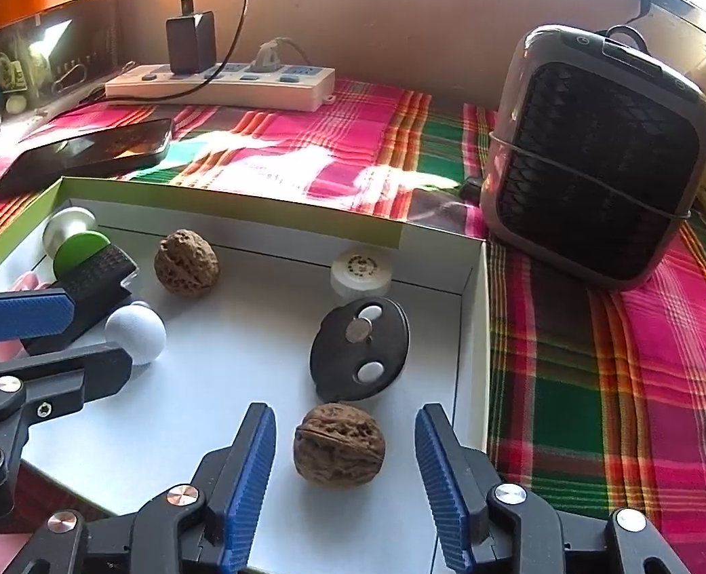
### How much distance separates the camera from the surface at column 278, row 68?
[A] 23.4 centimetres
[B] 62.4 centimetres
[C] 38.2 centimetres
C

### I'm wondering how far the surface at column 278, row 68 is from the surface at column 60, row 370.
[A] 37.7 centimetres
[B] 57.2 centimetres
A

### What's the depth of the surface at column 60, row 370 in this frame?
[A] 2.6 centimetres
[B] 5.0 centimetres
[C] 1.3 centimetres
[D] 9.9 centimetres
D

### Is the surface at column 102, row 475 less than 18 centimetres from the camera?
[A] No
[B] Yes
B

